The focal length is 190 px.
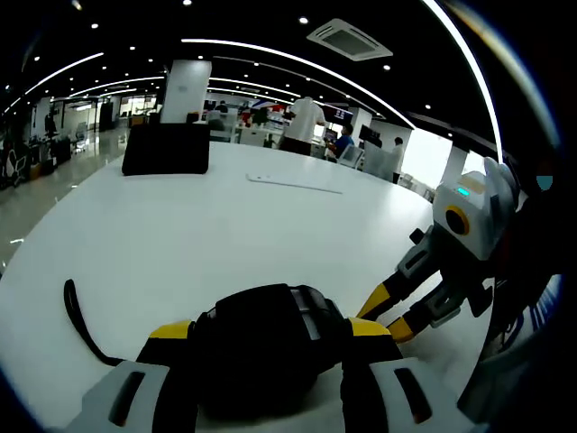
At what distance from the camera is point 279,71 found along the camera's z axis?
14.215 feet

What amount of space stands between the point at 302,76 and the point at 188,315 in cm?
597.6

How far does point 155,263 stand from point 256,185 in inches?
11.34

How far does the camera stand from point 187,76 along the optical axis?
10.693 feet

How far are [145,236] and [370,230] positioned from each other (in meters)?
0.395

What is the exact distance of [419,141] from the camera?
440.6cm

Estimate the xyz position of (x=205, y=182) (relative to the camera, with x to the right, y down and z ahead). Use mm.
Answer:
(-153, -94, 368)

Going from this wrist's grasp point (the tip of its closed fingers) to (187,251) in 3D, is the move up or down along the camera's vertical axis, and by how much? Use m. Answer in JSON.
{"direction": "up", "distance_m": 0.032}

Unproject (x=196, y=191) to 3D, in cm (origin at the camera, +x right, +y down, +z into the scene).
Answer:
(-15.1, -6.7, 32.6)

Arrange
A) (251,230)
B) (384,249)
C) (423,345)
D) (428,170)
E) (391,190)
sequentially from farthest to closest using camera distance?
(428,170) → (391,190) → (384,249) → (251,230) → (423,345)

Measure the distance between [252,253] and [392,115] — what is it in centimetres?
709.3

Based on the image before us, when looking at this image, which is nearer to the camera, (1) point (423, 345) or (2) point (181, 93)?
(1) point (423, 345)

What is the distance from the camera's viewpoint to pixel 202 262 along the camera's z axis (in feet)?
0.634

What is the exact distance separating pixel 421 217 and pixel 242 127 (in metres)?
3.277

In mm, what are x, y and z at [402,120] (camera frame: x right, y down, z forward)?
(4122, -3598, 4640)

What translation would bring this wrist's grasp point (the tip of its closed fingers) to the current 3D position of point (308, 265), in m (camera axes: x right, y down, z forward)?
(0.033, -0.013, 0.115)

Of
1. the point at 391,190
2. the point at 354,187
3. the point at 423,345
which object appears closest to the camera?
the point at 423,345

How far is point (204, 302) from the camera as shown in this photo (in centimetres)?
15.4

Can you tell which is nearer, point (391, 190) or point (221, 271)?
point (221, 271)

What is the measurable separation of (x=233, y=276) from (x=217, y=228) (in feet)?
0.281

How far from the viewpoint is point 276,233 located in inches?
10.81

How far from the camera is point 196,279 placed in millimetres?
173

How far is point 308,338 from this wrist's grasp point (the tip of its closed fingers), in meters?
0.047

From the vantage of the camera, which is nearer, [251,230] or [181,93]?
[251,230]

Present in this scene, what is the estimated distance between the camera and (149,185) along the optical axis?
0.307 metres

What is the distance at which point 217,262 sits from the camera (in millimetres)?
199

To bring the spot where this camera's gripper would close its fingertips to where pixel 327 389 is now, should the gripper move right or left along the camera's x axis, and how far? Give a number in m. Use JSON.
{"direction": "right", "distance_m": 0.035}
